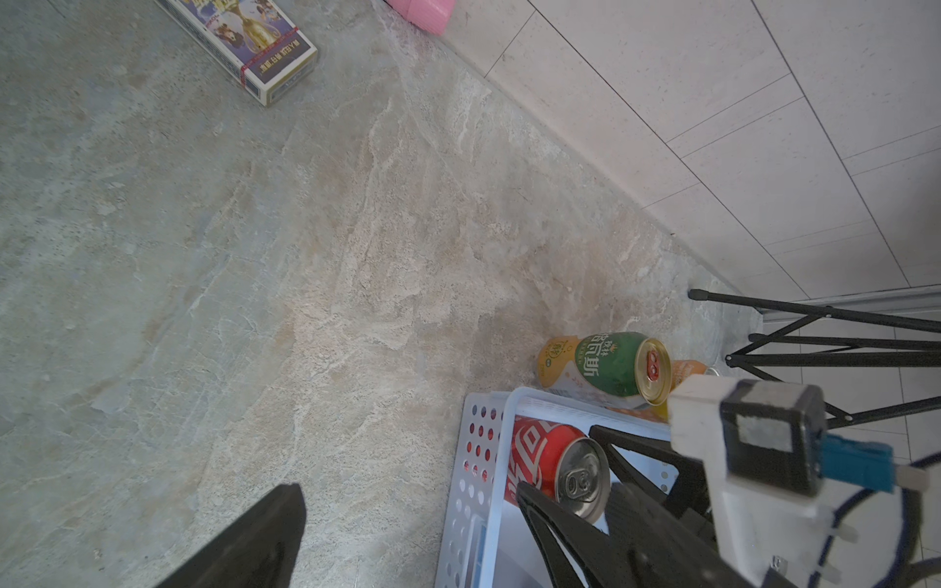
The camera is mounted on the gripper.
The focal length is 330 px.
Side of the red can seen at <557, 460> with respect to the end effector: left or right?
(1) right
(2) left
1
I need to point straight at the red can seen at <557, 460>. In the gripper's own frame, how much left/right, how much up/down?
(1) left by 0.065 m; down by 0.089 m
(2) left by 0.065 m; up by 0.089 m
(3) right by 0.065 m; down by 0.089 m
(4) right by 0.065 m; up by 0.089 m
3
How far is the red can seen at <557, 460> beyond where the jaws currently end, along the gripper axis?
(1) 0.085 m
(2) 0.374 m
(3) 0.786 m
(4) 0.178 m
1
